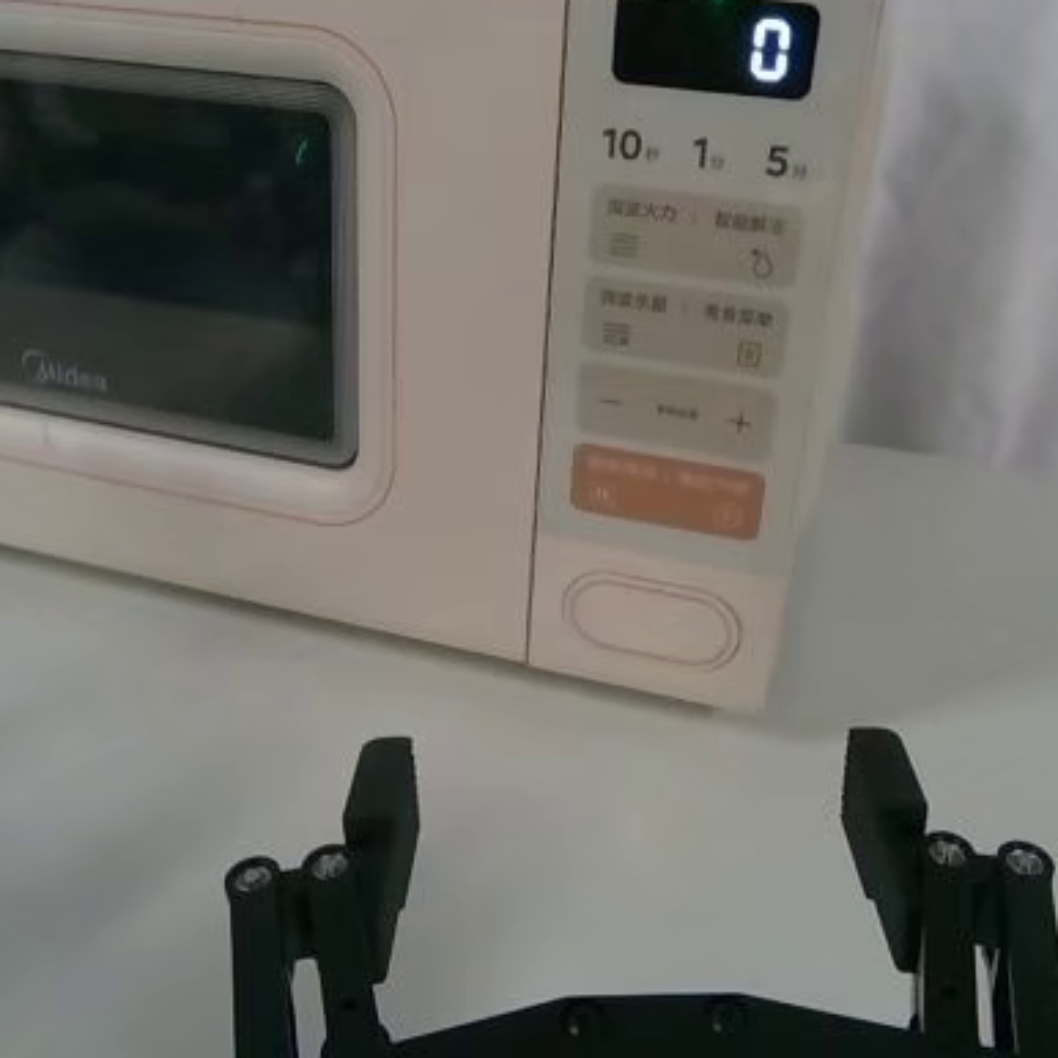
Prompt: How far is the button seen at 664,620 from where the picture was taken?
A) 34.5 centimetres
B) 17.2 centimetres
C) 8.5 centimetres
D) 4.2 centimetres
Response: A

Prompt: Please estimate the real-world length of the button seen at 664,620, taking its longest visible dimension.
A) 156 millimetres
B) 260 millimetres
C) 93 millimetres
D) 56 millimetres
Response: D

